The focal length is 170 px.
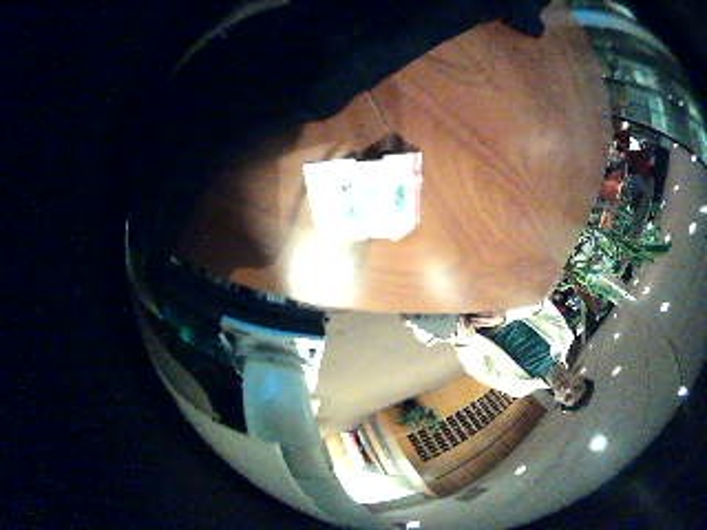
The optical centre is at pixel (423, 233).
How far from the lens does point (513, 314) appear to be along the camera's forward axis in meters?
0.63

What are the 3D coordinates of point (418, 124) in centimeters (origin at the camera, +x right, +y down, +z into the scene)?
(-0.3, -5.0, 6.7)

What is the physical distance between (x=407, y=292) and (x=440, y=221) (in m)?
0.05

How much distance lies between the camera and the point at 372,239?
81 millimetres

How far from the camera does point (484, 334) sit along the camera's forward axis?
0.68 meters

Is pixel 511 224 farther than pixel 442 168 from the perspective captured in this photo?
Yes

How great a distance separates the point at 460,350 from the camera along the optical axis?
672 millimetres

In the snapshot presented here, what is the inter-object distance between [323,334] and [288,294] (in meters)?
0.14

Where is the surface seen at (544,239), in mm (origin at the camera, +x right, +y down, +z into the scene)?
(160, 8, 190)

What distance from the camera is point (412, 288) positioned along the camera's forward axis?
0.11 meters

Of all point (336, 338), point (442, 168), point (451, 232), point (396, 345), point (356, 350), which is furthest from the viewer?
point (396, 345)

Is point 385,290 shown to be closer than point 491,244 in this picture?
Yes

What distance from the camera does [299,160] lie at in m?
0.05

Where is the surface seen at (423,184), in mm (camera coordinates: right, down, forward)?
(-1, -25, 82)

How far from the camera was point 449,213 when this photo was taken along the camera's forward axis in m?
0.10

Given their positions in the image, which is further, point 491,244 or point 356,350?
point 356,350

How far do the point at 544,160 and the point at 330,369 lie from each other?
217.3 centimetres

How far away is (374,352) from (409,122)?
75.03 inches

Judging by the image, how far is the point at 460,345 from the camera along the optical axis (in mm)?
651

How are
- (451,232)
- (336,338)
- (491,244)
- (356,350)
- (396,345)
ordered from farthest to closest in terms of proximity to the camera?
(396,345) > (356,350) > (336,338) > (491,244) > (451,232)

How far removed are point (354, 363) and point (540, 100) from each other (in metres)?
2.10

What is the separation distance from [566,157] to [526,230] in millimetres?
104

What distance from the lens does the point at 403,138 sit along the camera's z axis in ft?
0.22
